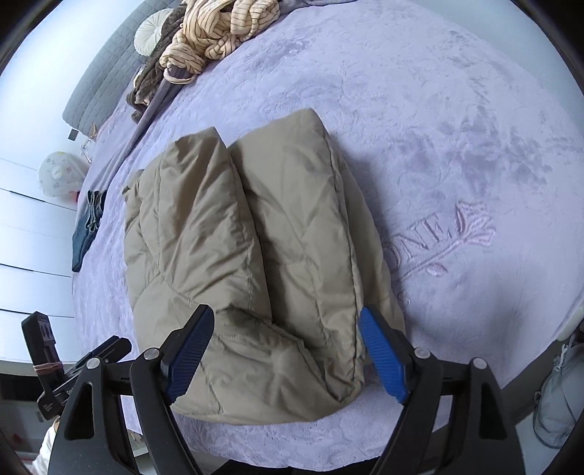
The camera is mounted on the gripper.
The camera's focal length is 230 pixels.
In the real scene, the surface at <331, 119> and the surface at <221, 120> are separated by 22.4 centimetres, point to point.
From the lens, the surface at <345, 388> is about 12.3 centimetres away.
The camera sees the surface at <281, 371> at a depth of 12.2 centimetres.
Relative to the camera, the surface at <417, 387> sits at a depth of 5.1 centimetres.
